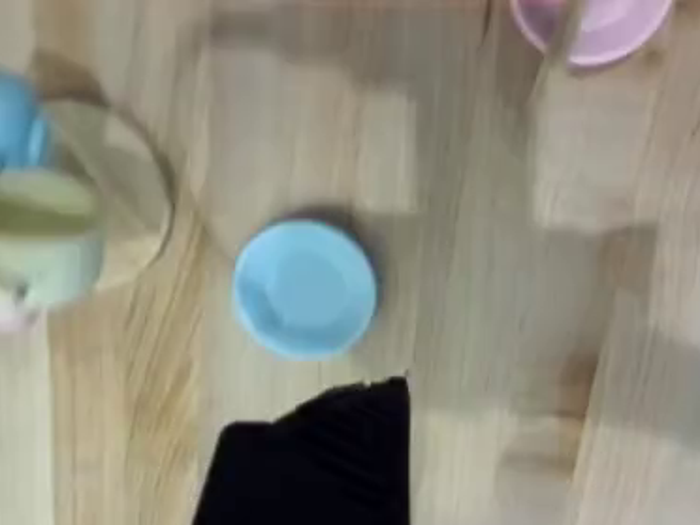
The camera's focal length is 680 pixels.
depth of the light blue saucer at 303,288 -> It's roughly 38.4 cm from the lens.
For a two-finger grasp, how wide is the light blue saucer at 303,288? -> Approximately 7.9 cm.
